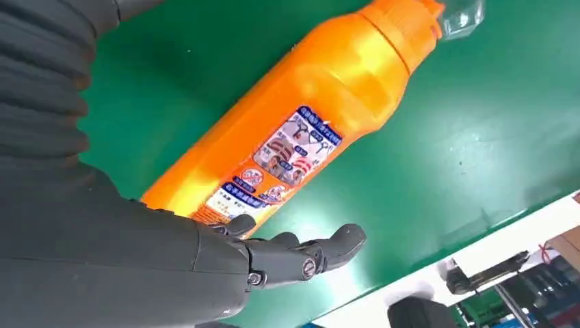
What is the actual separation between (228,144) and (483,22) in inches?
9.12

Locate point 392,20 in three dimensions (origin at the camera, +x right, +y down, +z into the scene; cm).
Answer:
(5.9, -8.5, 17.1)

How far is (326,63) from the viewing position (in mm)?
171

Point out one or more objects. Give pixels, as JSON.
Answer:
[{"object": "orange bottle", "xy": [307, 102]}]

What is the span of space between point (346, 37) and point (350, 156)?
0.149 meters

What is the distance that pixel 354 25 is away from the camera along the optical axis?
173mm

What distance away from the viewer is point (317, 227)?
0.373 metres

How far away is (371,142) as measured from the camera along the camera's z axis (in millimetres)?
298

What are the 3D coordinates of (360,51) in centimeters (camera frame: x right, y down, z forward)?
(4.0, -6.6, 17.1)

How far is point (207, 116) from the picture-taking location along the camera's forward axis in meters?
0.224

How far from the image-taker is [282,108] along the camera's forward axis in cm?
18.3

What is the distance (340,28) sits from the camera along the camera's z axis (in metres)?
0.174

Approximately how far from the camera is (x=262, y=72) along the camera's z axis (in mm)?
213

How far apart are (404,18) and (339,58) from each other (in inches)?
1.77
